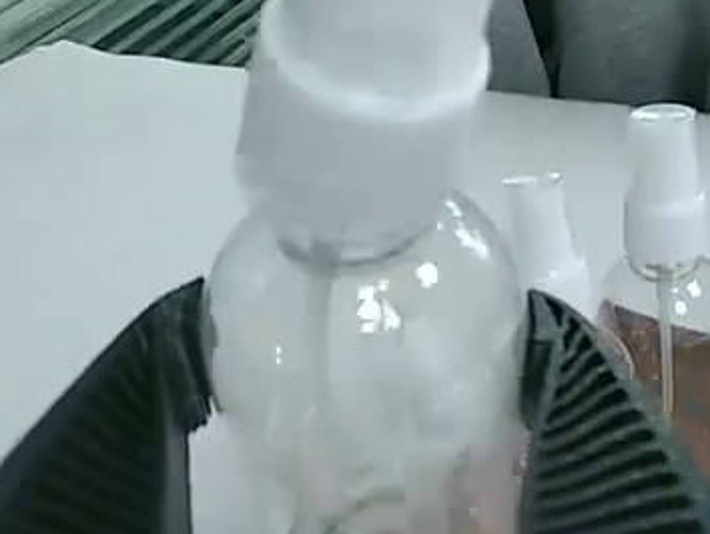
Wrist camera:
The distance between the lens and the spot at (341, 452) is five inches.
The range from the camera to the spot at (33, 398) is twenty inches.
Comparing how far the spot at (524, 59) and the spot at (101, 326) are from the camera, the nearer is the spot at (101, 326).
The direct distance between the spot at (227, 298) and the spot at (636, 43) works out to twenty-one inches.
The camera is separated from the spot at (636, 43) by twenty-three inches.
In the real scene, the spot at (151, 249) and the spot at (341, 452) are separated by nineteen inches, point to point.
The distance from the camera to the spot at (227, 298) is five inches.
